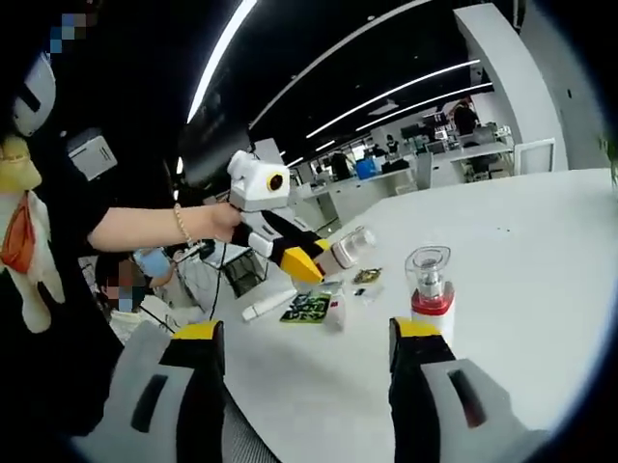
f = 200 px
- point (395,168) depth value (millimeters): 2461
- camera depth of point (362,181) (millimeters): 2761
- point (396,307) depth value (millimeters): 329
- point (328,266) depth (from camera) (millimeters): 209
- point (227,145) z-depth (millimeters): 672
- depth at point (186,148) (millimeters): 870
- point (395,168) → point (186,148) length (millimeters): 2454
